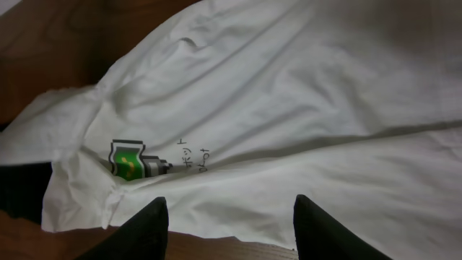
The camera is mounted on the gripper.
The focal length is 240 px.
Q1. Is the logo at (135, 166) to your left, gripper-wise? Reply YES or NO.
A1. YES

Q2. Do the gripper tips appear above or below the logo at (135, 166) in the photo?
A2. The gripper tips appear below the logo at (135, 166) in the photo.

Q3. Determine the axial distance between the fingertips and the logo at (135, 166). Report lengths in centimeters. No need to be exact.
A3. The logo at (135, 166): 23 centimeters.

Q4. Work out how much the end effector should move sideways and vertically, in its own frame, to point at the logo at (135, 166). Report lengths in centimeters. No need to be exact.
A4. You'd move 15 centimeters left and 13 centimeters down.

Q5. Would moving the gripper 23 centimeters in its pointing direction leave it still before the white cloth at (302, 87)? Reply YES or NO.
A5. NO

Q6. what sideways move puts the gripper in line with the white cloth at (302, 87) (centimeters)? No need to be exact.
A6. It's 8 centimeters right.

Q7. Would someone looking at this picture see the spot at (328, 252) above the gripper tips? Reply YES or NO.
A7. NO.

